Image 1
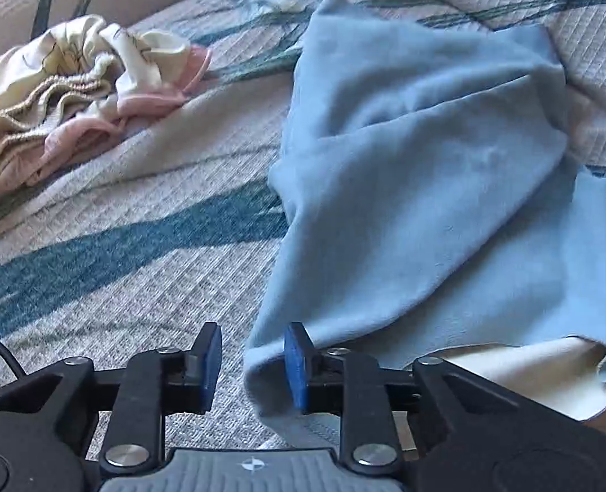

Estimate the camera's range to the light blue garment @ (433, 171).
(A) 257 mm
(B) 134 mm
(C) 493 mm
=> (A)
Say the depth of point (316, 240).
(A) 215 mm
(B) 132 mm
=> (A)
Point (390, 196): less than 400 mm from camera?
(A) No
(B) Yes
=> (B)
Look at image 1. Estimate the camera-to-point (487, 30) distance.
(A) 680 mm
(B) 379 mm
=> (B)
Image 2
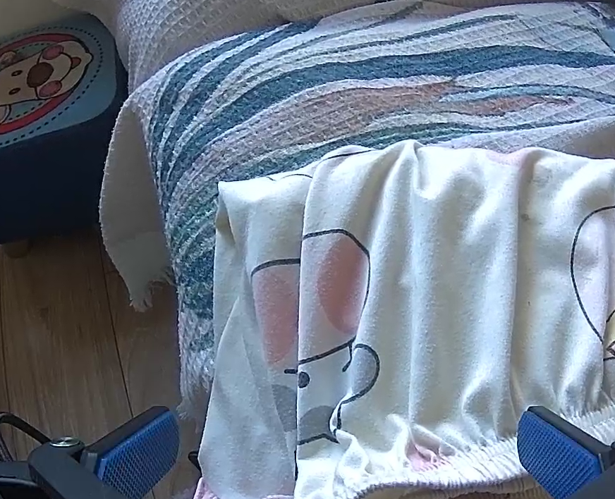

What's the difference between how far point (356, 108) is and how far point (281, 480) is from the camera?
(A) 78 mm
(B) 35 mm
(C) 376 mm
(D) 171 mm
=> (A)
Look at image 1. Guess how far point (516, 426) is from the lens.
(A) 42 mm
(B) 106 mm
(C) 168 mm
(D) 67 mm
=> (D)
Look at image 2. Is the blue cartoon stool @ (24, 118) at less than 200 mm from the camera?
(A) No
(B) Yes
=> (A)
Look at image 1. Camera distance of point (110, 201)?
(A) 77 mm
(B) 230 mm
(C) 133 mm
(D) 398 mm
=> (B)
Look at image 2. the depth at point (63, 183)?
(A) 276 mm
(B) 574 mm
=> (B)
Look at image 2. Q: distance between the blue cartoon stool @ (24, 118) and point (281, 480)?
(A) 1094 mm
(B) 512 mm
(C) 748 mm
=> (B)
